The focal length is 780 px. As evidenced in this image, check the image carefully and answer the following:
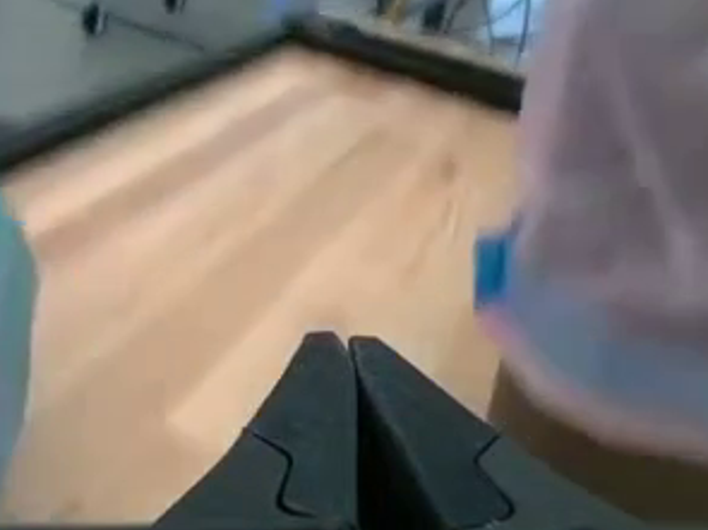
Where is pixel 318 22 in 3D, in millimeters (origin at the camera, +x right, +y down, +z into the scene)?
(-36, -233, 740)

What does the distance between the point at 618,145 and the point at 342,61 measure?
1.709ft

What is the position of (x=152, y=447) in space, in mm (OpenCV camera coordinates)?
(-76, 69, 290)

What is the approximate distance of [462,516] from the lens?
0.204 ft

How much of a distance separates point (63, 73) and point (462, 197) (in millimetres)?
2238

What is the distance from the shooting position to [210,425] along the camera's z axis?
305 mm

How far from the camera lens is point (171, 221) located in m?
0.418

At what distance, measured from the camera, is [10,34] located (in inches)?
101.88

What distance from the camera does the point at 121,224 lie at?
406mm

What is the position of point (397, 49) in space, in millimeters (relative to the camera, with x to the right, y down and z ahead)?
(38, -197, 711)

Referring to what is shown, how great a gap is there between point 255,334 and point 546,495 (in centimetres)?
29.7

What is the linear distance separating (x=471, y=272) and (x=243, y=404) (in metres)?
0.168

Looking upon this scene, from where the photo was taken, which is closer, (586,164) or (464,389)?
(586,164)

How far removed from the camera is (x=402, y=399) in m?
0.085

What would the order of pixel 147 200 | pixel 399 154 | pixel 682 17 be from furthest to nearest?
pixel 399 154
pixel 147 200
pixel 682 17

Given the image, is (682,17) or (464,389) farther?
(464,389)

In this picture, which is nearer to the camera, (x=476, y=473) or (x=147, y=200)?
(x=476, y=473)

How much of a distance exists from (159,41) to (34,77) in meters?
0.575

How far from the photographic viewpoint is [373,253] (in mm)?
432

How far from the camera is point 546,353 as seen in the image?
22.1 centimetres

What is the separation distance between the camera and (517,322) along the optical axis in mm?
228

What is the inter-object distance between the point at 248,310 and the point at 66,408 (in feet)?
0.331

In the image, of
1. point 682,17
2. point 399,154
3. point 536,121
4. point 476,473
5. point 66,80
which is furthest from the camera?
point 66,80
